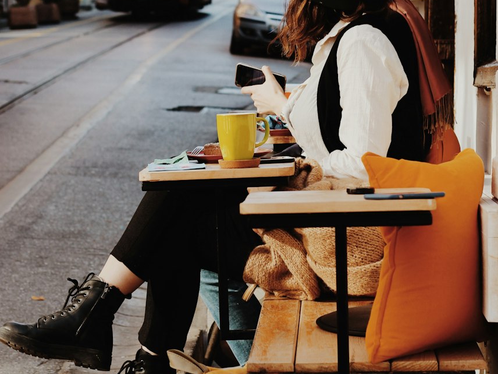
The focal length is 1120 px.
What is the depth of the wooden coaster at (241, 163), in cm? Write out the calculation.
Edges: (218, 163), (260, 162)
True size ≈ 11.7 cm
Apparent size = √((260 - 218)² + (163 - 162)²) = 42 px
Depth = focal length × true size / apparent size = 1120 × 11.7 / 42 = 312.0 cm
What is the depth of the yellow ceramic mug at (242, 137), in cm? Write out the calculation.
Edges: (217, 133), (269, 133)
True size ≈ 14.7 cm
Apparent size = 269 - 217 = 52 px
Depth = focal length × true size / apparent size = 1120 × 14.7 / 52 = 316.6 cm
